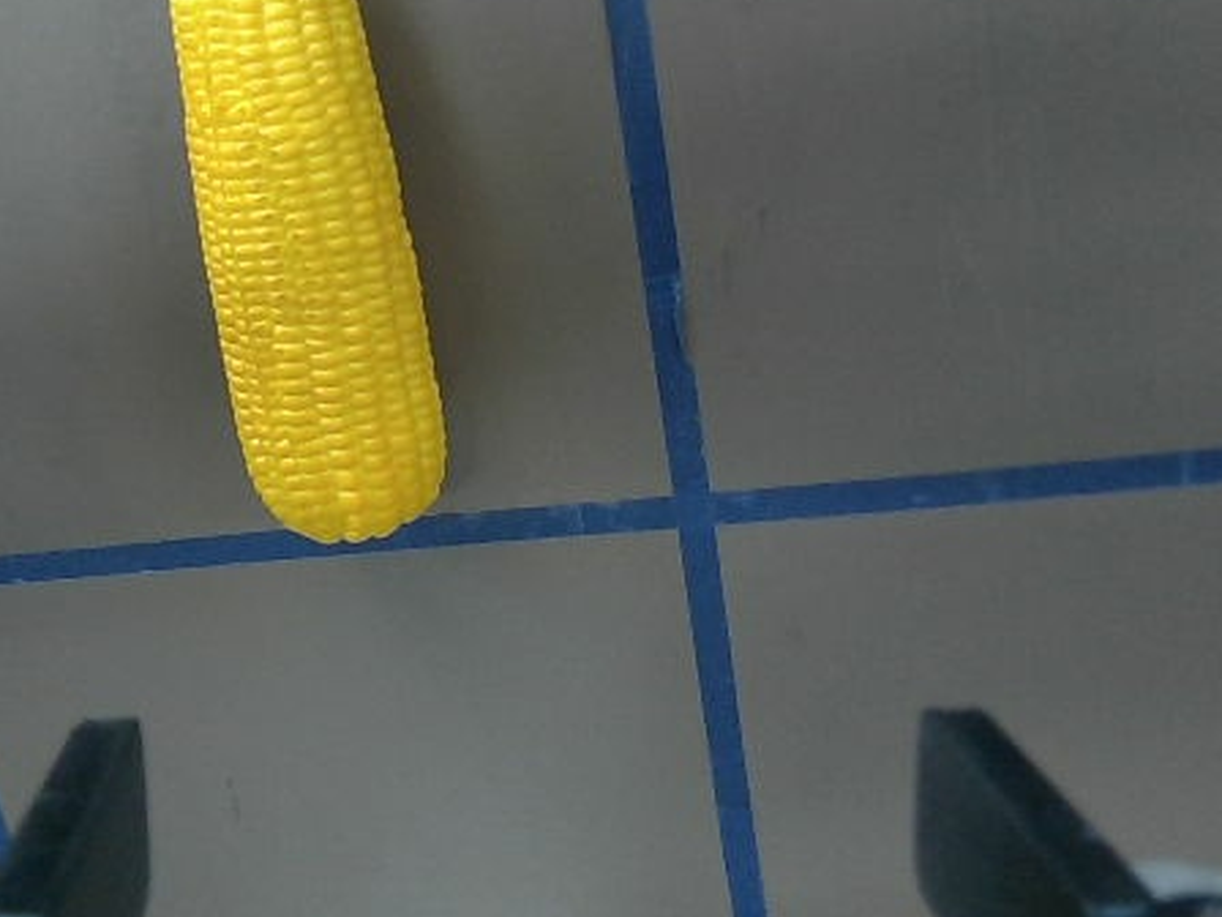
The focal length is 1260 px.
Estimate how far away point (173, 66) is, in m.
0.322
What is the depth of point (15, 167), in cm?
33.8
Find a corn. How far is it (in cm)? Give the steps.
Location: (309, 252)
Edge pixels: (191, 170), (386, 134)
Apparent size = √((386 - 191)² + (170 - 134)²) = 198 px
Actual size ≈ 4.6 cm
Depth = focal length × actual size / apparent size = 1260 × 4.6 / 198 = 29.3 cm
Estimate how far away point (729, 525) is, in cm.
33.9
